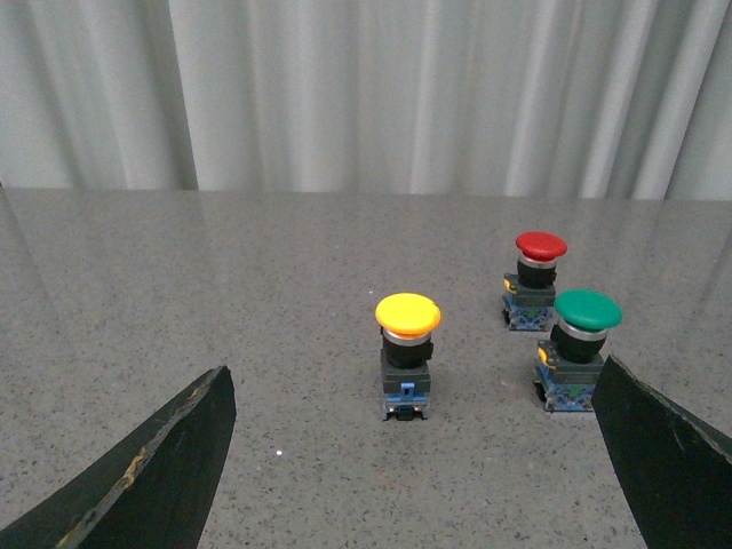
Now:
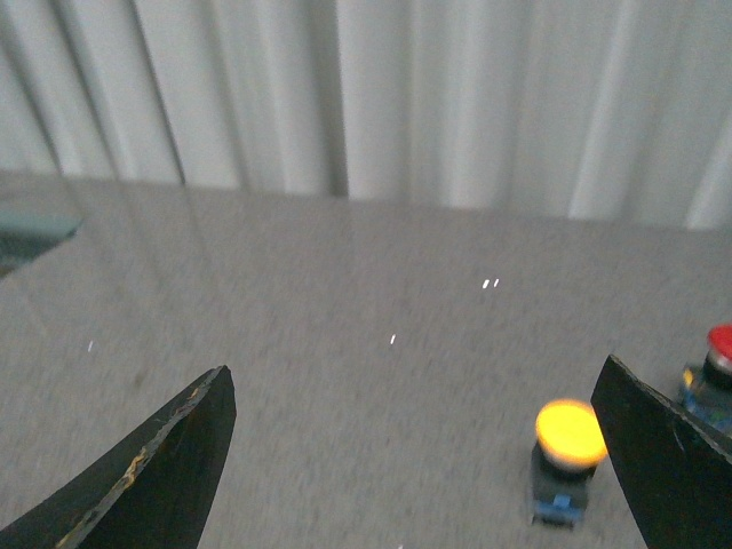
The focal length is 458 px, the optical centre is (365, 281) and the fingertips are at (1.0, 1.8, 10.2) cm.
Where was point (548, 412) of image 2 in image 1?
[386, 300]
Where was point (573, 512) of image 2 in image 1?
[420, 398]
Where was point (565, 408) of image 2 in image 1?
[402, 295]
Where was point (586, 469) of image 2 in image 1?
[424, 342]
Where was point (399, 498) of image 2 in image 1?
[257, 423]
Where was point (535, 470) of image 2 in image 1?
[383, 368]
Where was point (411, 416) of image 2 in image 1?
[266, 356]
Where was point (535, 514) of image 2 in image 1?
[389, 412]
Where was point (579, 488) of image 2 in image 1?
[420, 373]
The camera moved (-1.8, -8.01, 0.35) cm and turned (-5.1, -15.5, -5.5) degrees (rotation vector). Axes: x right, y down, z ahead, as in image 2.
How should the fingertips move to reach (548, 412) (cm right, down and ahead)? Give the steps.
Same point in image 1: (386, 300)
Lens distortion: small
Corrected for the turn = (386, 300) rotated by (5.1, 15.5, 5.5) degrees = (515, 267)
Parallax in y = 267 − 412 = -145 px
Pixels from centre = 267 − 281 = -14 px
Depth = (focal length × move down − pixels from centre × move ahead) ÷ parallax = (458 × (-8.01) − (-14) × 0.35) ÷ (-145) = (-3668.58 − (-4.9)) ÷ (-145) = -3663.68 ÷ (-145) = 25.3 cm
Right of the camera = (x − centre x) × depth ÷ focal length = (548 − 365) × 25.3 ÷ 458 = 10.1 cm
Down from the camera = (y − centre y) × depth ÷ focal length = (412 − 281) × 25.3 ÷ 458 = 7.2 cm
Offset = (right, down, depth) − fingertips = (10.1, 7.2, 25.3) − (1.0, 1.8, 10.2) = (9.1, 5.4, 15.1) cm
Would closing now pinch that exact spot? no
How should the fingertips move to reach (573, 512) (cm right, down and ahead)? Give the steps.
Same point in image 1: (420, 398)
Lens distortion: small
Corrected for the turn = (420, 398) rotated by (5.1, 15.5, 5.5) degrees = (540, 373)
Parallax in y = 373 − 512 = -139 px
Pixels from centre = 373 − 281 = 92 px
Depth = (focal length × move down − pixels from centre × move ahead) ÷ parallax = (458 × (-8.01) − 92 × 0.35) ÷ (-139) = (-3668.58 − 32.2) ÷ (-139) = -3700.78 ÷ (-139) = 26.6 cm
Right of the camera ≈ 12.2 cm
Down from the camera ≈ 13.6 cm
Offset = (right, down, depth) − fingertips = (12.2, 13.6, 26.6) − (1.0, 1.8, 10.2) = (11.2, 11.8, 16.4) cm
Would closing now pinch that exact spot? no
